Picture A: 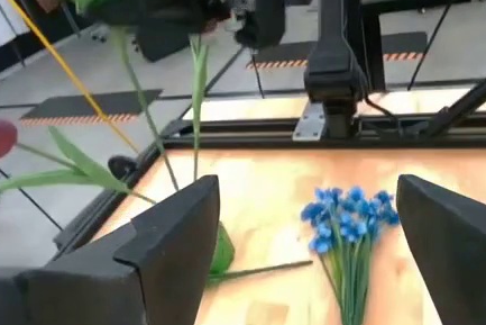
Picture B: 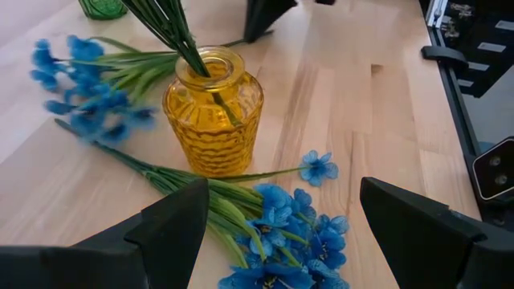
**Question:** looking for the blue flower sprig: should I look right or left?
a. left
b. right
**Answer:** a. left

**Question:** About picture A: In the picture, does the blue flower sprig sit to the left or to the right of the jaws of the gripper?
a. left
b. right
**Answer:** b. right

